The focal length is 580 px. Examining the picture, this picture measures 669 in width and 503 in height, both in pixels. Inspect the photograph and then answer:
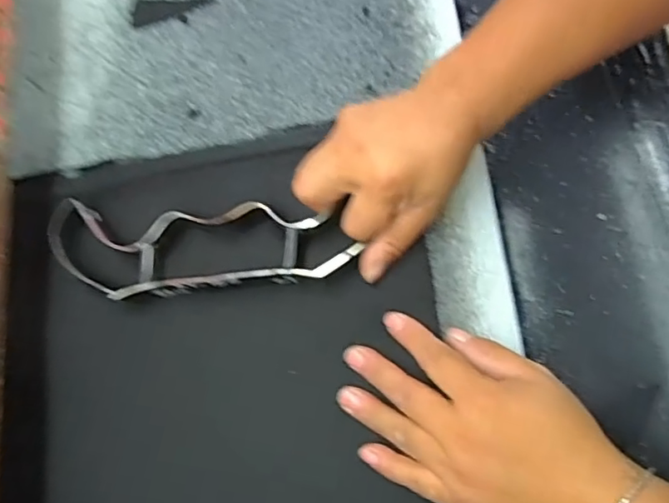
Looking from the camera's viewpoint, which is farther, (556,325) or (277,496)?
(277,496)

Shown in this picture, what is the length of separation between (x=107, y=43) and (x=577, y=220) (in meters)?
0.41

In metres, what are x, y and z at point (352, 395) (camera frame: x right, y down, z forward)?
(0.011, 0.091, 0.366)

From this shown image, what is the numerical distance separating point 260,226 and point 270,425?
0.650 feet

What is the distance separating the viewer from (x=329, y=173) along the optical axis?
358mm

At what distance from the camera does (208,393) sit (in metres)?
0.50

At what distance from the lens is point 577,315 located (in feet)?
1.33

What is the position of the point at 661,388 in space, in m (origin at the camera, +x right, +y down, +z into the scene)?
(0.213, 0.089, 0.380)

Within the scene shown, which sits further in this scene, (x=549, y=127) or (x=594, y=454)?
(x=549, y=127)

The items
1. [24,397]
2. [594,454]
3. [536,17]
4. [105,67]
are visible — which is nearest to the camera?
[594,454]

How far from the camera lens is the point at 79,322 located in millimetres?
463

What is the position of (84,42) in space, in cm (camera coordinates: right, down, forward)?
(-21.7, -18.1, 50.5)

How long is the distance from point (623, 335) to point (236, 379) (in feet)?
1.02

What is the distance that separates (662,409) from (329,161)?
26.7 centimetres

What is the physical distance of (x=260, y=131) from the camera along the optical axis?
45.2 centimetres

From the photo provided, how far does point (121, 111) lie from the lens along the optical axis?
477mm

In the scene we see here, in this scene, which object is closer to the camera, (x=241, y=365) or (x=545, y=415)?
(x=545, y=415)

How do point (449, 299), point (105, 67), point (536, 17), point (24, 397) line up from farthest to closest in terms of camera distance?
point (105, 67)
point (24, 397)
point (449, 299)
point (536, 17)

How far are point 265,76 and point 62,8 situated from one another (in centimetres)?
21.1

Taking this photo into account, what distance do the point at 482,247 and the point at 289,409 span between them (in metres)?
0.24

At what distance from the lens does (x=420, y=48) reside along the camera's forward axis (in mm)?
448

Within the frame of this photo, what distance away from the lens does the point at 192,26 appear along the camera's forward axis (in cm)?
48.8

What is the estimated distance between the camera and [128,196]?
44.0 centimetres
